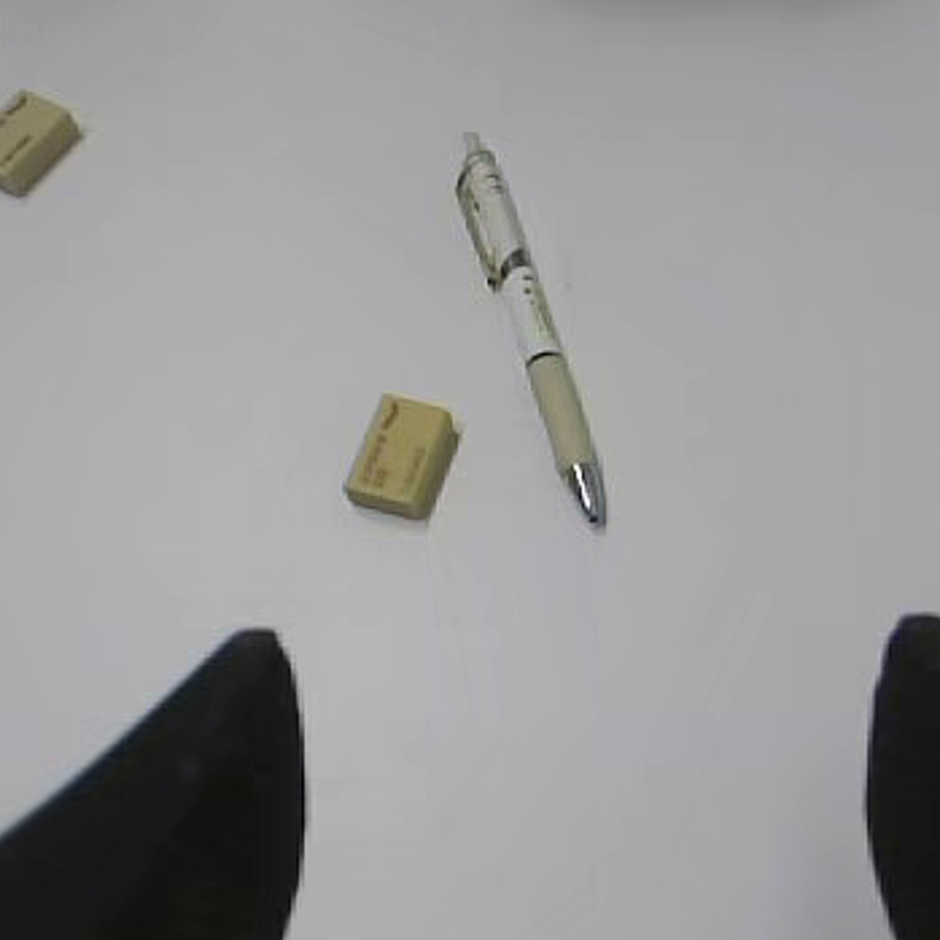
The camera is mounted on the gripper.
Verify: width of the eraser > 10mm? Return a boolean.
True
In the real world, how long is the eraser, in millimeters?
34mm.
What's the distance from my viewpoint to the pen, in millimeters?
393mm.
